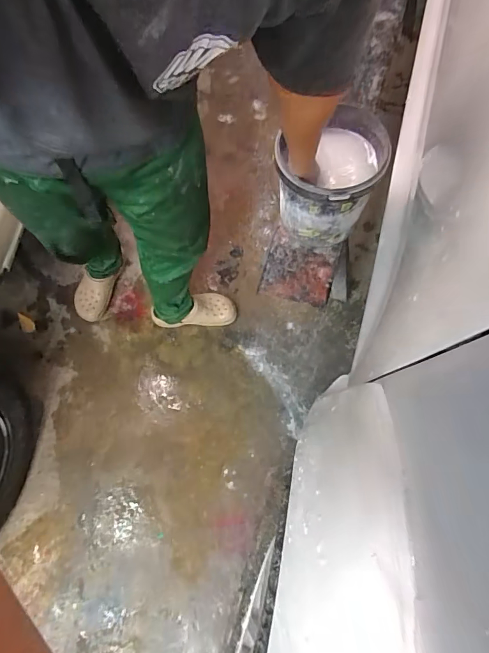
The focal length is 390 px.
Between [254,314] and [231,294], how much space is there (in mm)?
112

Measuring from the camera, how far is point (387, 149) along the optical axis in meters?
0.784

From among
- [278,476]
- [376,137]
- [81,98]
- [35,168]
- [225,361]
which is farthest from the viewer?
[225,361]

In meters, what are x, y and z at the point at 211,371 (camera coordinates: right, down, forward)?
(-0.109, 0.149, 1.284)

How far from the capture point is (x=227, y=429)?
1.230 meters

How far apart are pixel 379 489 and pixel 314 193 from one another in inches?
25.16

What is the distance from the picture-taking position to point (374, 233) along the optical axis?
1.455 metres

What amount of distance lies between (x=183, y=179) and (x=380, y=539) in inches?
25.17

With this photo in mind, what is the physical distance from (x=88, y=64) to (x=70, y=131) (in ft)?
0.377

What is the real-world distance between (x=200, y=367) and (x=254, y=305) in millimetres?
294

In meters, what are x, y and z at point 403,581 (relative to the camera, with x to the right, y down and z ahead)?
(0.081, 0.130, 0.198)

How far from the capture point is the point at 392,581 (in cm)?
20.0

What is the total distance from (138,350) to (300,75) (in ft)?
3.520

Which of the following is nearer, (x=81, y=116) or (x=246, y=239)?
(x=81, y=116)

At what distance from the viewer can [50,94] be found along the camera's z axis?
0.302 meters

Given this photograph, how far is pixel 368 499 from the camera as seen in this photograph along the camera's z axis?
243 mm

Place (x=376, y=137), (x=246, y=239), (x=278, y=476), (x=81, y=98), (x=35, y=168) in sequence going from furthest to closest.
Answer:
(x=246, y=239)
(x=278, y=476)
(x=376, y=137)
(x=35, y=168)
(x=81, y=98)

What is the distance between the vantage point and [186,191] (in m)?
0.723

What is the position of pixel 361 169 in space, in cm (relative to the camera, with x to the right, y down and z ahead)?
(25.6, -34.4, 84.9)

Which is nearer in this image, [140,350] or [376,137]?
[376,137]

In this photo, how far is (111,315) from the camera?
1.367 metres

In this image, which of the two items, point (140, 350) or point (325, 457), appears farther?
point (140, 350)

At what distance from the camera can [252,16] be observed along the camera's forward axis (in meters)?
0.295
